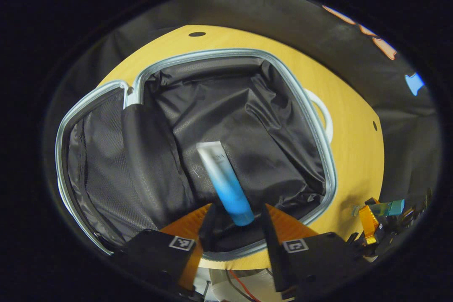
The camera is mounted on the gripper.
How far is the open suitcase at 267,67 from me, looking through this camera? 19.1 cm
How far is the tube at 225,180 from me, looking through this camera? 16.3 cm
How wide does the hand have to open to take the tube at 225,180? 3.2 cm
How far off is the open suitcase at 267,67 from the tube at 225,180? 22.4 cm
